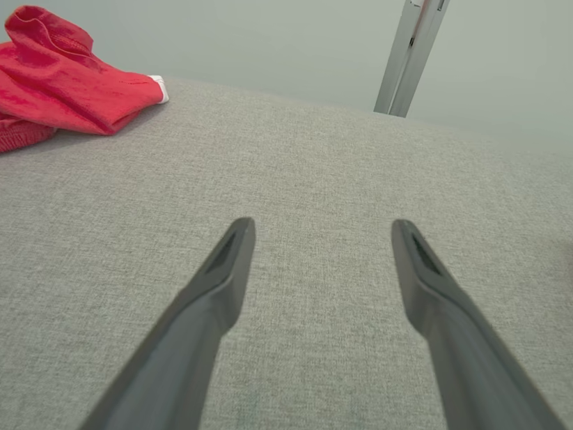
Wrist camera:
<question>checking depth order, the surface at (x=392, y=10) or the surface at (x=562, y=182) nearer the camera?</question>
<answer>surface at (x=562, y=182)</answer>
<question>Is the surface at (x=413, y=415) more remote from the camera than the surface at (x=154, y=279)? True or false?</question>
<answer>False.</answer>
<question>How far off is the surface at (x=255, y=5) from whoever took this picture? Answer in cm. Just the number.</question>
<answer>63</answer>
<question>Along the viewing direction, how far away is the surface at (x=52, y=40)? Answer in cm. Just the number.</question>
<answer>28</answer>
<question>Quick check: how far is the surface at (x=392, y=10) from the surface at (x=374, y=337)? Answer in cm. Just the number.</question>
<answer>64</answer>
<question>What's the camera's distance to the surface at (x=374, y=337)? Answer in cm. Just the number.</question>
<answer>18</answer>
